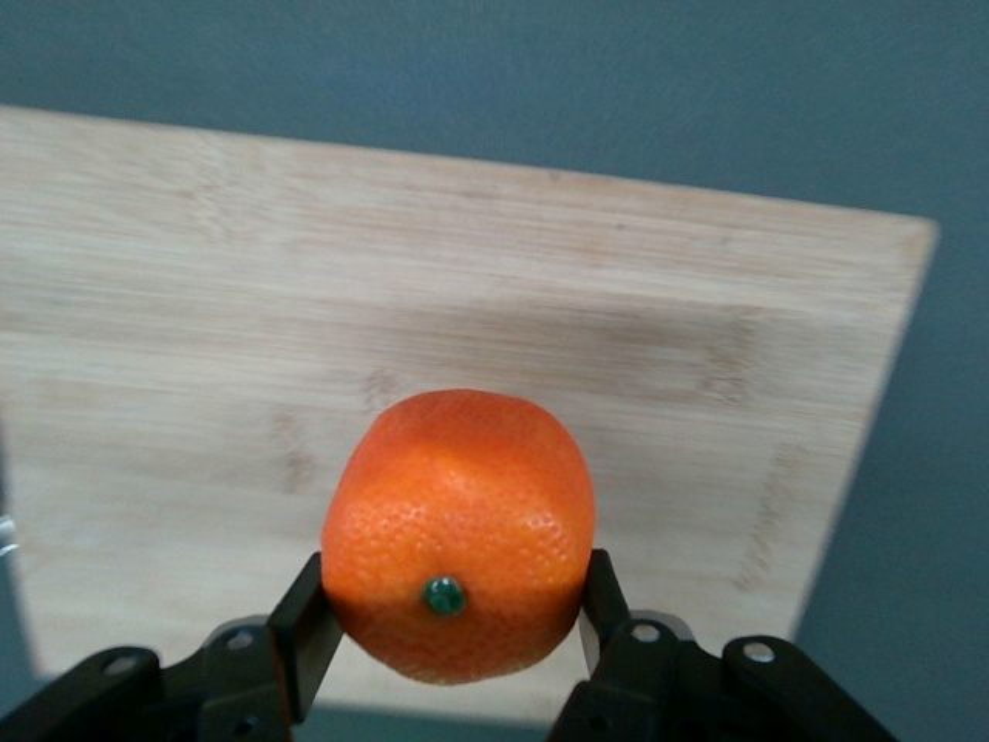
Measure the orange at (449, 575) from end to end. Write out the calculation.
Actual span ≈ 6.9 cm
Opposite edges: (427, 680), (488, 393)
Span in the image = sqrt((488 - 427)^2 + (680 - 393)^2) = 293 px
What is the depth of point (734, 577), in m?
0.246
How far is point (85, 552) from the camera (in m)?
0.247
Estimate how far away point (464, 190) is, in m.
0.195
